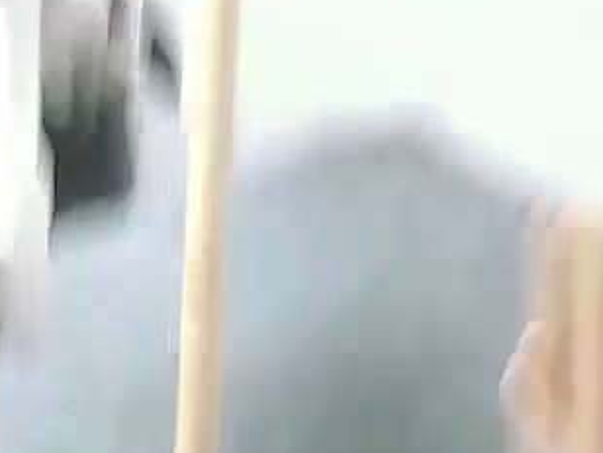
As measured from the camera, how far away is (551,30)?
66.0 cm

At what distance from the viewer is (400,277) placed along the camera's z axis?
0.561 metres

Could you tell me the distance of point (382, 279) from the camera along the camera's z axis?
1.839ft

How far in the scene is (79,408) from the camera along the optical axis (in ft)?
1.566

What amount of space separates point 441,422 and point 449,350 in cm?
5.7

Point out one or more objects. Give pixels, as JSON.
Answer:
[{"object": "stick", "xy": [206, 204]}]

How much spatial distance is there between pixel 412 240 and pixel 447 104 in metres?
0.184

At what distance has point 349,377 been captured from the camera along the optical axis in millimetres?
486

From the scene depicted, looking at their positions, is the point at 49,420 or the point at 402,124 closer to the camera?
the point at 49,420

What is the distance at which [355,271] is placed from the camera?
0.570 meters

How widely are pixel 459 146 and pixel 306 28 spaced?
0.773 feet

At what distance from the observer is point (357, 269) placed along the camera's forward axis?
1.879 feet

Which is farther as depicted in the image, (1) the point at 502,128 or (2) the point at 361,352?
(1) the point at 502,128

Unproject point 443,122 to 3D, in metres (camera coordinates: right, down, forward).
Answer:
(0.114, -0.083, 0.748)

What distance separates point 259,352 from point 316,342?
33 mm

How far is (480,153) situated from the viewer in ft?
2.270

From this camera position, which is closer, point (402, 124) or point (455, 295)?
point (455, 295)

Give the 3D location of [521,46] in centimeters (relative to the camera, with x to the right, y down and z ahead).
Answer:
(15.9, -12.9, 68.1)
